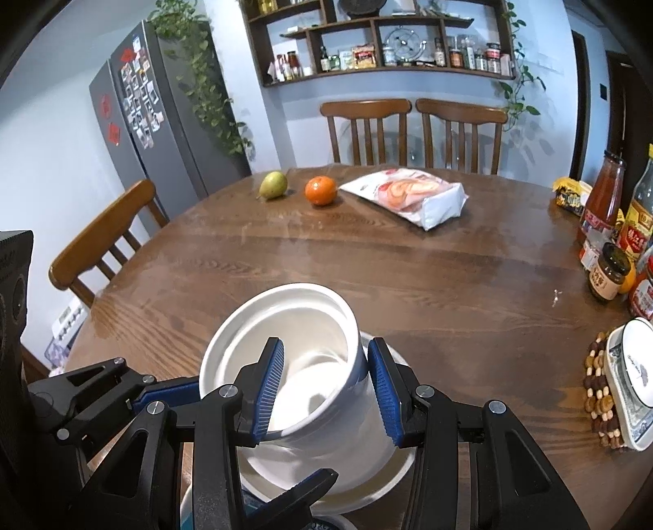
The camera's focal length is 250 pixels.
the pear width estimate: 62 mm
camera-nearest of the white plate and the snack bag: the white plate
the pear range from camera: 495 mm
